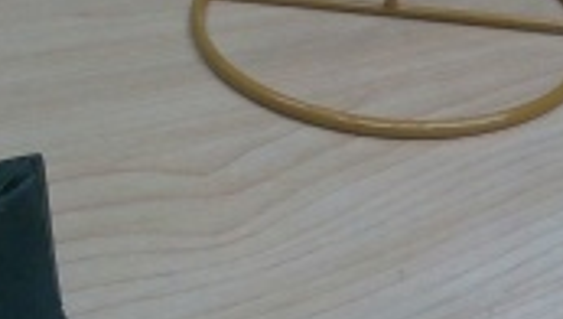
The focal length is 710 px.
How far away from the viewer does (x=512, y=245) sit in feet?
0.622

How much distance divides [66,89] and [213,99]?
51 mm

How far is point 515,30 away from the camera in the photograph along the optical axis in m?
0.277

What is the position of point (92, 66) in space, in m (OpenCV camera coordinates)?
(-0.068, -0.034, 0.260)

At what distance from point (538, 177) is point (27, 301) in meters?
0.167

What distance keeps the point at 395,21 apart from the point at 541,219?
117mm

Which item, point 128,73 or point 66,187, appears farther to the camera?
point 128,73

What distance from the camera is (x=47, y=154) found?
22.2 centimetres

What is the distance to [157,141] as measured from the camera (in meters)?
0.226

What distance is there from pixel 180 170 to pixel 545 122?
0.121m

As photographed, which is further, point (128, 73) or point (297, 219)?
point (128, 73)

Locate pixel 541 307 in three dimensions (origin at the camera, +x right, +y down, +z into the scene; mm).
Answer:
(66, 37, 173)

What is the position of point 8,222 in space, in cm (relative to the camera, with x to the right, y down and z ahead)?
(-3.0, 0.7, 8.0)

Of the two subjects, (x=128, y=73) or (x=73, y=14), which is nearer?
(x=128, y=73)

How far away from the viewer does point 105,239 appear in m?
0.194

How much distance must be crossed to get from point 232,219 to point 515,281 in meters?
0.078

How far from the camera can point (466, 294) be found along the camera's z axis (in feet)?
0.583

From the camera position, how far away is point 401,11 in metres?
0.285

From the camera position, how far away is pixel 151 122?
0.234 metres

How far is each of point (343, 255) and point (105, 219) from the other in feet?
0.220

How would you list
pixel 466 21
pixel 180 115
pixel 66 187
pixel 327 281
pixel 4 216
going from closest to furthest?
1. pixel 4 216
2. pixel 327 281
3. pixel 66 187
4. pixel 180 115
5. pixel 466 21

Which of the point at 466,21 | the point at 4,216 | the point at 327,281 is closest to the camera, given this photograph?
the point at 4,216

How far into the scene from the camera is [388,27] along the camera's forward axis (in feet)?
0.916
